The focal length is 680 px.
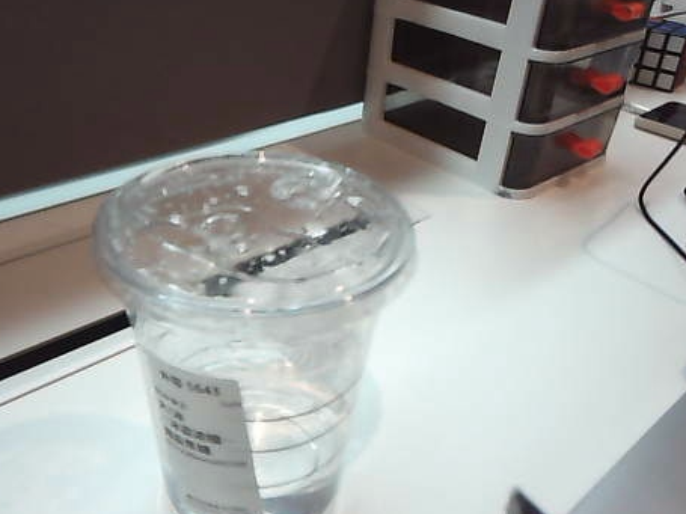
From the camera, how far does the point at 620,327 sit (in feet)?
1.242

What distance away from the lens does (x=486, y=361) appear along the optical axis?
34.5 centimetres

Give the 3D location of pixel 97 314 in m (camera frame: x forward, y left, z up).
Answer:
(0.347, 0.127, -0.030)

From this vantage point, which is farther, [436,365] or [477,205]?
[477,205]

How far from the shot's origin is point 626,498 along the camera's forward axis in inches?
10.05

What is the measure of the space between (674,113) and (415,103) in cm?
27.4

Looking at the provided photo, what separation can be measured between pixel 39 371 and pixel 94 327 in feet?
0.121

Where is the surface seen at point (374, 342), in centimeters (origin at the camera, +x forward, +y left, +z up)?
(34.8, -1.6, -4.4)

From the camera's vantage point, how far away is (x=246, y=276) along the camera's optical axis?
18.0 centimetres

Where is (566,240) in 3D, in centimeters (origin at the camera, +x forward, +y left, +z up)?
(45.6, -14.5, 1.1)

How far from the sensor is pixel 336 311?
0.180 meters

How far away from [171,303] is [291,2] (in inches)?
14.22

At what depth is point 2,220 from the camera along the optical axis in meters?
0.416

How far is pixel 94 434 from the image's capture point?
28.0 centimetres

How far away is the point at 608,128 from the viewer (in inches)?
21.07

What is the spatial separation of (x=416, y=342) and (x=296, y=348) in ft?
0.574

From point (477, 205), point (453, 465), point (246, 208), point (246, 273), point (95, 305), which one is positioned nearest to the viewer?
point (246, 273)

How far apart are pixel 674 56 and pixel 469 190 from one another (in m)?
0.354

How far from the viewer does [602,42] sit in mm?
470

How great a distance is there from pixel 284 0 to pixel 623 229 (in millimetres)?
279

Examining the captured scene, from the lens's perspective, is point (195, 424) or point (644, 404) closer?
point (195, 424)

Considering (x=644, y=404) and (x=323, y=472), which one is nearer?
(x=323, y=472)

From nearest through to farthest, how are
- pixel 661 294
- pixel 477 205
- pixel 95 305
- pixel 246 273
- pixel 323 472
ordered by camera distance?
pixel 246 273
pixel 323 472
pixel 95 305
pixel 661 294
pixel 477 205
